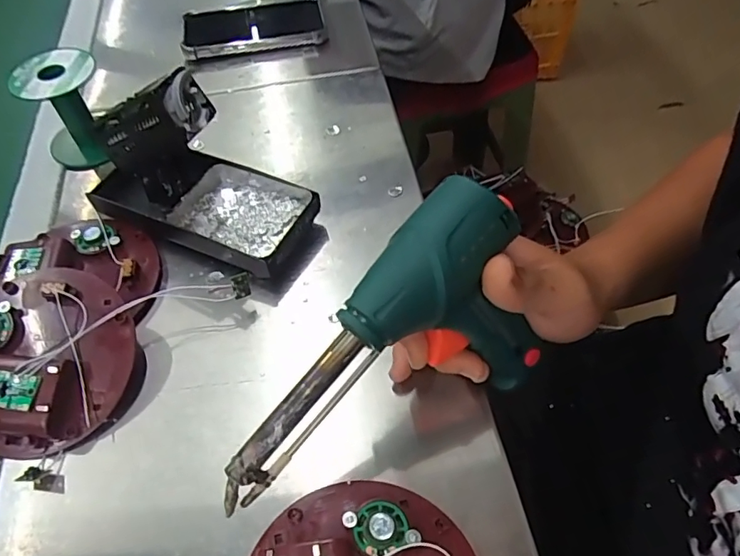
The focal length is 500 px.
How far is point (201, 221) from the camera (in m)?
0.371
